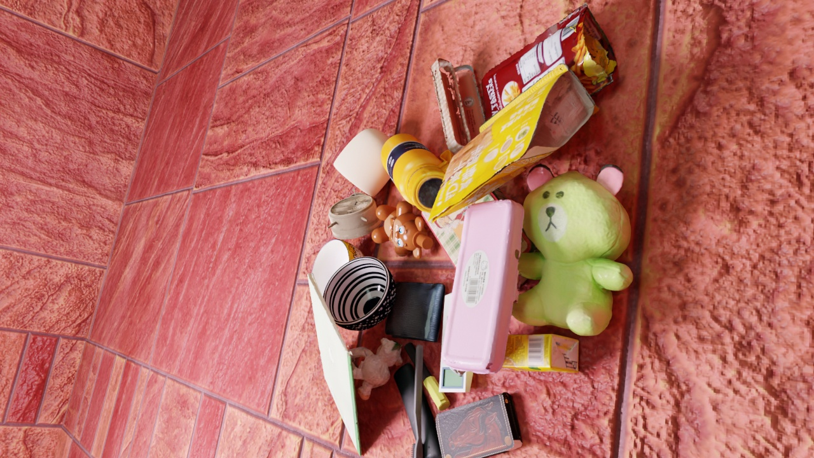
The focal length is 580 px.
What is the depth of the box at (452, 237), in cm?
83.1
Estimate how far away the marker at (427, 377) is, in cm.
86.0
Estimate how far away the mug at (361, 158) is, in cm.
105.1
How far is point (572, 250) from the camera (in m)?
0.625
